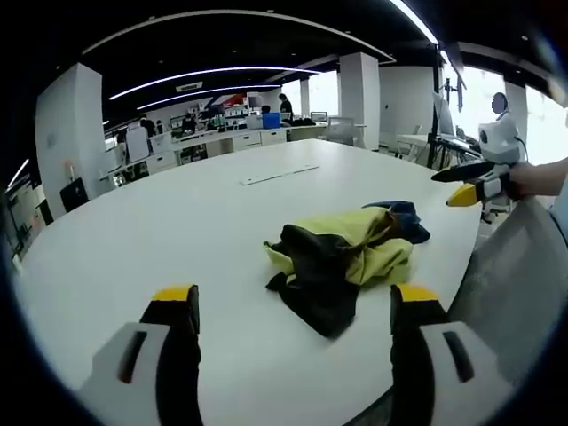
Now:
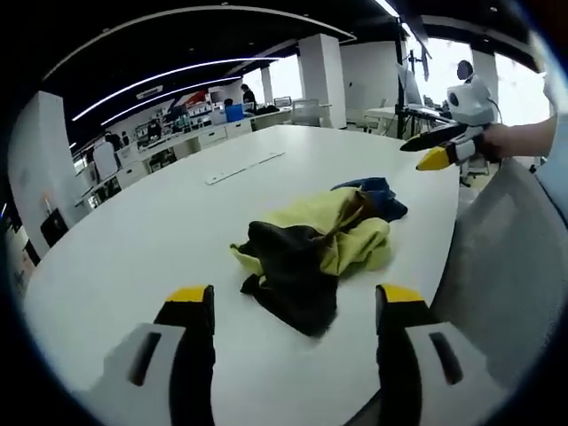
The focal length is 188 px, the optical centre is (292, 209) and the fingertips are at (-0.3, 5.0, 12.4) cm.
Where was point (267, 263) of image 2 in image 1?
[298, 263]
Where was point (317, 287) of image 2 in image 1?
[340, 292]
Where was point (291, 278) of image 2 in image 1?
[318, 280]
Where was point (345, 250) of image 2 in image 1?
[370, 263]
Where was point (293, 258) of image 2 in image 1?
[322, 263]
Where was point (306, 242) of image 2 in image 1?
[336, 249]
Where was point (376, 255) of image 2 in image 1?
[397, 271]
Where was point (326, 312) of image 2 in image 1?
[345, 317]
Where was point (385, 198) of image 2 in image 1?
[411, 222]
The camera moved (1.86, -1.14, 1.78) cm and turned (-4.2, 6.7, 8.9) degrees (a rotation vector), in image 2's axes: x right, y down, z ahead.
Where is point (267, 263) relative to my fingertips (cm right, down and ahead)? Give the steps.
Match in image 1: (298, 263)
Lens distortion: too large to triangulate
Depth by eye ~ 20.3 cm
Right of the camera ~ -2.8 cm
Down from the camera ~ 6.1 cm
From the fingertips = (right, down, depth) - fingertips = (-2.8, 6.1, 20.3) - (-0.3, 5.0, 12.4) = (-2.5, 1.1, 7.9) cm
Would closing now pinch that exact spot? no
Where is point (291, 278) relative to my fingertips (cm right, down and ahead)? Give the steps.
Match in image 1: (318, 280)
Lens distortion: small
Without the rotation = (318, 280) rotated by (4.2, -6.7, -8.9) degrees = (305, 261)
Disparity in y = 261 - 278 = -17 px
Pixels from centre = 261 - 209 = 52 px
Depth = (focal length * move down - pixels from centre * move ahead) / disparity = (188 * (-1.14) - 52 * 1.78) / (-17) = (-214.32 - 92.56) / (-17) = -306.88 / (-17) = 18.1 cm
Right of the camera ~ -0.1 cm
Down from the camera ~ 7.0 cm
From the fingertips = (right, down, depth) - fingertips = (-0.1, 7.0, 18.1) - (-0.3, 5.0, 12.4) = (0.2, 2.0, 5.7) cm
Would closing now pinch that exact spot? no
